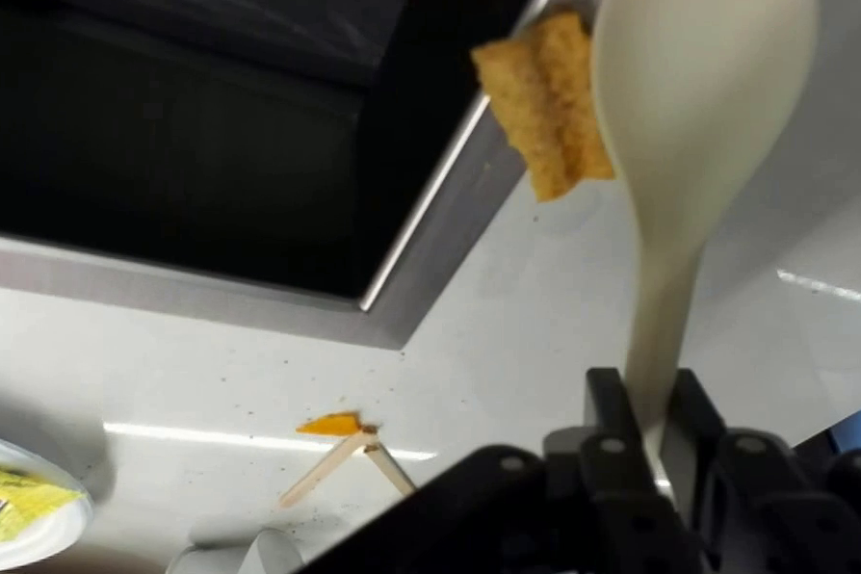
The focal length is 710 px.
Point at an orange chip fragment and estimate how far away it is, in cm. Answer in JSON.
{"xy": [531, 65], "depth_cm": 13.2}
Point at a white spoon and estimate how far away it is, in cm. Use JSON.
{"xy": [702, 56], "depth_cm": 12.5}
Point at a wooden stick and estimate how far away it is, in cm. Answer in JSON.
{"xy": [360, 439], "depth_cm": 25.7}
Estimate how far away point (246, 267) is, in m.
0.176
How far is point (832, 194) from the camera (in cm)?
17.9
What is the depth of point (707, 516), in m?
0.135
